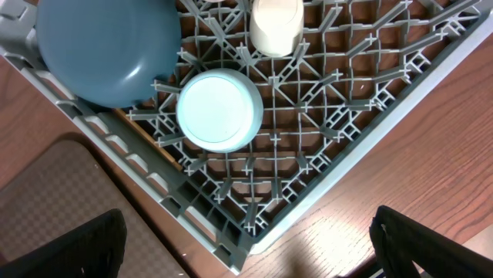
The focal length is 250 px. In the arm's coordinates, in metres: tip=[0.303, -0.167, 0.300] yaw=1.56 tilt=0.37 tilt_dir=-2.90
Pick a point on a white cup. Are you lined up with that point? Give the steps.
White cup: at (276, 22)
Going straight down, the gripper lands at: (264, 146)
Error right in the image ≈ 0.015 m
Error up in the image ≈ 0.151 m
Image right, in the arm's axes = (cos(yaw), sin(yaw)) = (cos(1.56), sin(1.56)) = (0.011, 1.000)
Image up, in the arm's axes = (-sin(yaw), cos(yaw)) = (-1.000, 0.011)
Move = error right * image right + error up * image up = 0.015 * (0.011, 1.000) + 0.151 * (-1.000, 0.011) = (-0.151, 0.017) m
Target = tip + move = (0.303, -0.167) + (-0.151, 0.017) = (0.152, -0.150) m
Distance to move = sqrt((-0.151)^2 + 0.017^2) = 0.152 m
Lined up (within 0.02 m)? 0.152 >= 0.02, so no
